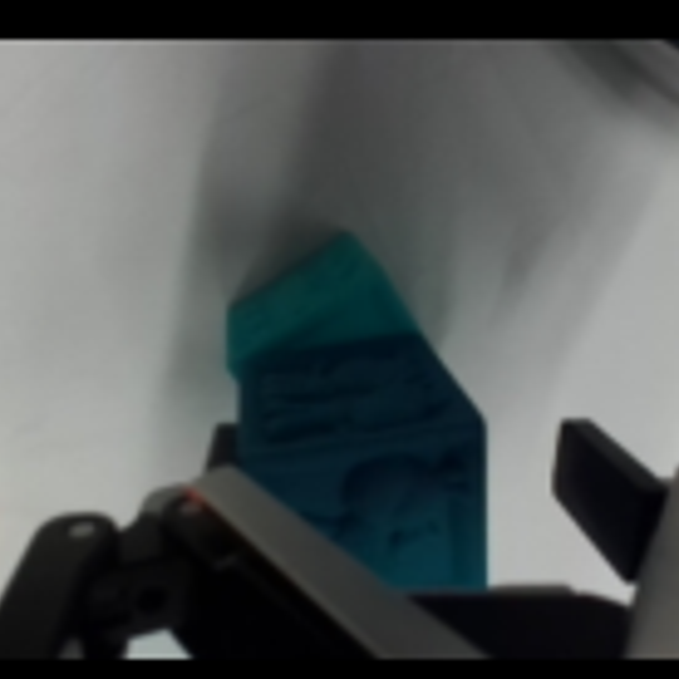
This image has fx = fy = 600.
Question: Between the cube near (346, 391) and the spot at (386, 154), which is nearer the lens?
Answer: the cube near (346, 391)

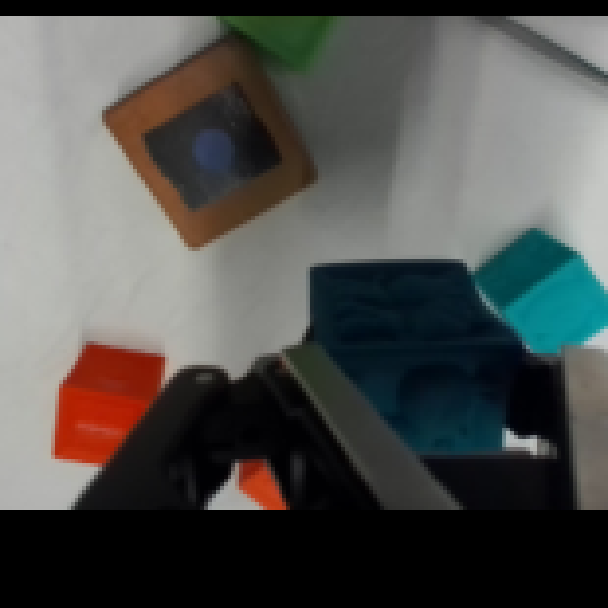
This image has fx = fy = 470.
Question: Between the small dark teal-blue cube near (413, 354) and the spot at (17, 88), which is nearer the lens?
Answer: the small dark teal-blue cube near (413, 354)

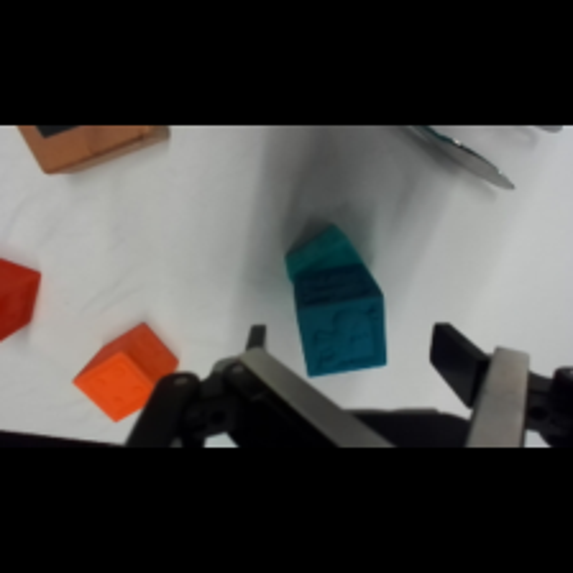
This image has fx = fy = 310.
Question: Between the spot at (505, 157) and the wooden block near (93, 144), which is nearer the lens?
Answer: the wooden block near (93, 144)

